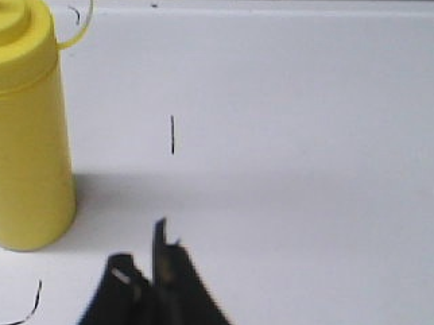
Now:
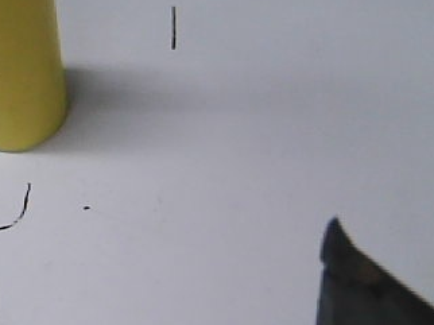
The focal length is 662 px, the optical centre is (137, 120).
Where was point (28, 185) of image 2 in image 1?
[40, 282]
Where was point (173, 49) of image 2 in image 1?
[172, 154]
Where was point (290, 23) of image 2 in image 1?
[277, 130]
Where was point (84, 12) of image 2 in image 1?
[90, 124]
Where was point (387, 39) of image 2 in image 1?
[367, 143]
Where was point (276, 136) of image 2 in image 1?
[269, 233]
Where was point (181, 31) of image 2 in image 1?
[179, 137]
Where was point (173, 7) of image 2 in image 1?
[171, 116]
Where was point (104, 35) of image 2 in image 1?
[108, 144]
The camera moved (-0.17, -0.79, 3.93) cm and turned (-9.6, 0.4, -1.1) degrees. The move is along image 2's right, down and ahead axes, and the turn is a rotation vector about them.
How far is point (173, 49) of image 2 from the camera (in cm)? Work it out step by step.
In image 1: (172, 154)
Lens distortion: small
With the camera's turn undone = (172, 154) rotated by (9.6, -0.4, 1.1) degrees = (168, 43)
Parallax in y = 43 - 49 = -6 px, too small to triangulate
Depth by eye ~ 44.0 cm
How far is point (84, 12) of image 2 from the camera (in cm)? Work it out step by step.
In image 1: (90, 124)
Lens distortion: small
With the camera's turn undone = (90, 124) rotated by (9.6, -0.4, 1.1) degrees = (86, 11)
Parallax in x = 86 - 84 = 2 px, too small to triangulate
Depth by eye ~ 45.5 cm
